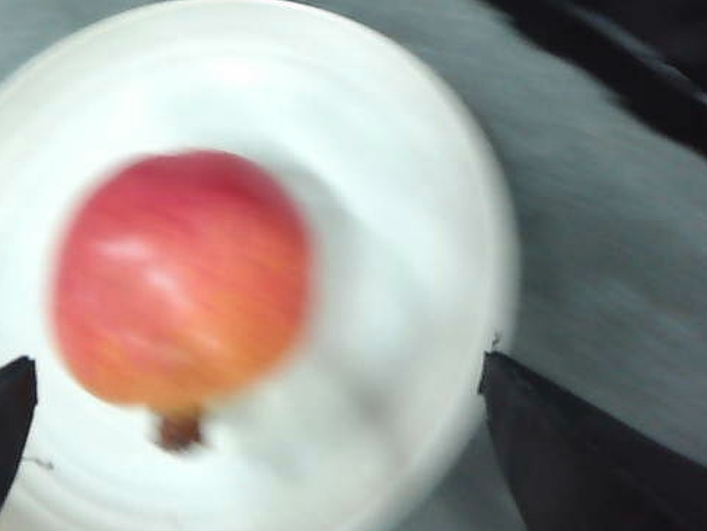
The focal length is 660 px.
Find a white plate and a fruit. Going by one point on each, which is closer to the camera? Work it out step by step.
White plate: at (317, 460), depth ~ 21.0 cm
Fruit: at (181, 282), depth ~ 17.7 cm
Compare the depths: 17.7 < 21.0
Answer: fruit
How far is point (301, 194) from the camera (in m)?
0.239
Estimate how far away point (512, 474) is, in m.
0.113
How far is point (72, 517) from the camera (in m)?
0.217
